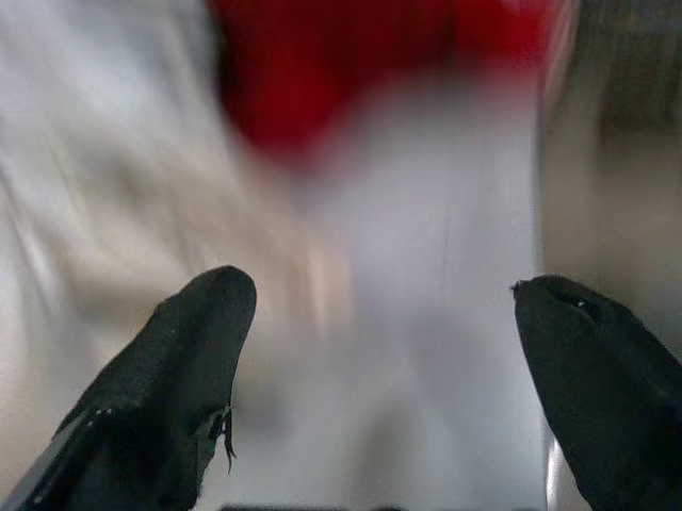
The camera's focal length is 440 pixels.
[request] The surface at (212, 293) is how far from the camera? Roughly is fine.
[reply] 0.08 m
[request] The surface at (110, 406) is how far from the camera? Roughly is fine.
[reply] 0.06 m
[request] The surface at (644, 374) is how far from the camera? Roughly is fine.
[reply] 0.06 m
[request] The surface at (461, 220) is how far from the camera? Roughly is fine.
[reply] 0.20 m
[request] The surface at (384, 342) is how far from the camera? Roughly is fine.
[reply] 0.18 m
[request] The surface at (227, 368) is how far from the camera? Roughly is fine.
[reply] 0.08 m
